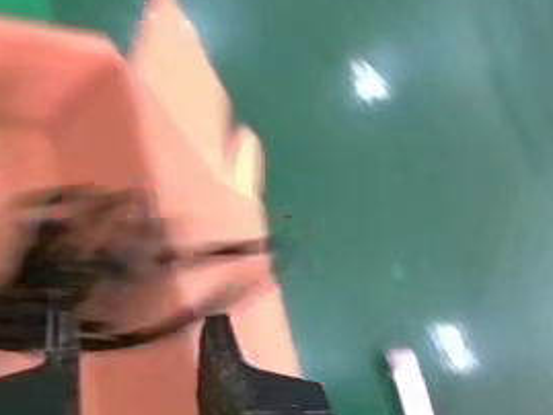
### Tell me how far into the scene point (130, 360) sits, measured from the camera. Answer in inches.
14.1 in

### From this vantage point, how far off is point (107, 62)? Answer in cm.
37.9 cm

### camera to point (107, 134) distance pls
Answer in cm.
38.3 cm

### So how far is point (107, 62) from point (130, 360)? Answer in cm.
12.5 cm

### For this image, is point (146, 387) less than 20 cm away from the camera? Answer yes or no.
No

